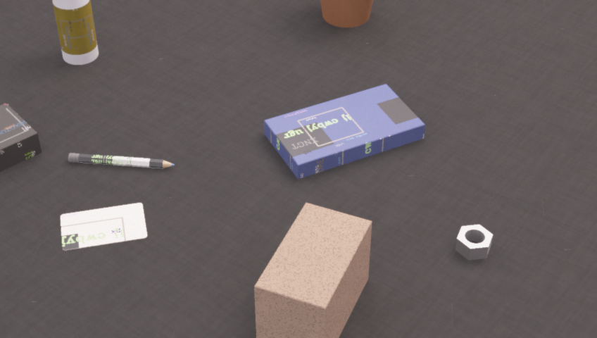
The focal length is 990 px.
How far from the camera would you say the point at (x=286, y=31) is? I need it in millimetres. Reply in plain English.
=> Relative to the camera, the point at (x=286, y=31) sits at a depth of 1319 mm.
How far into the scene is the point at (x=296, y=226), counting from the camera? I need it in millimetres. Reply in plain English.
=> From the lens, the point at (x=296, y=226) is about 921 mm away.
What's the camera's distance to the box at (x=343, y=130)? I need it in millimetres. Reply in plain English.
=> The z-distance from the camera to the box at (x=343, y=130) is 1123 mm.
